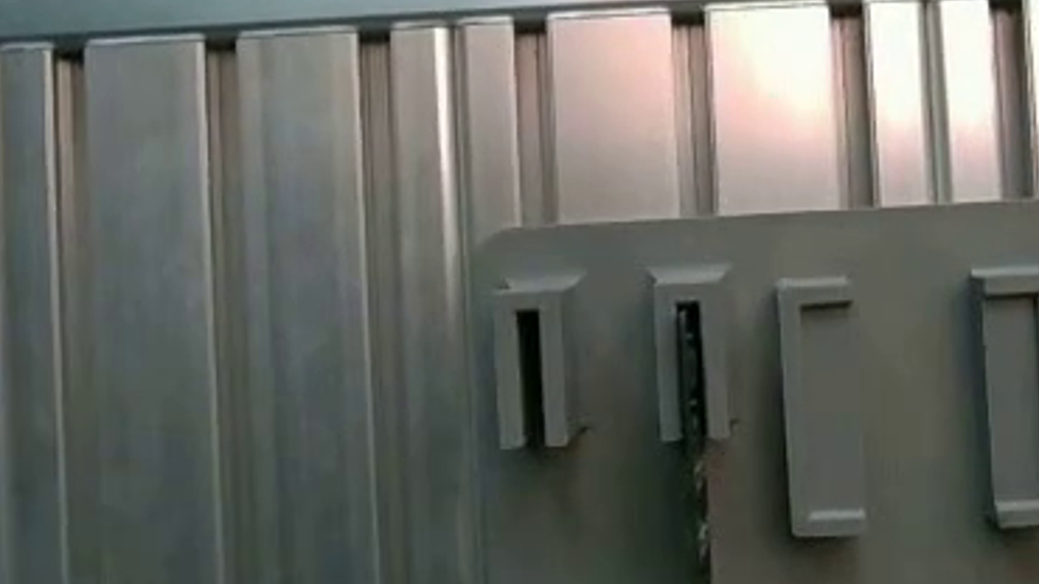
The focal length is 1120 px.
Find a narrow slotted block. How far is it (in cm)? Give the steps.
Pixel: (1012, 299)
Opposite edges: (1015, 271), (1029, 526)
Apparent size = sqrt((1029 - 1015)^2 + (526 - 271)^2) = 255 px
Physical size ≈ 5.9 cm
Distance = focal length * physical size / apparent size = 1120 * 5.9 / 255 = 25.9 cm
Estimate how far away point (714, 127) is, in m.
0.276
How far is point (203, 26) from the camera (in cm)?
28.0
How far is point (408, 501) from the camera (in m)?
0.276
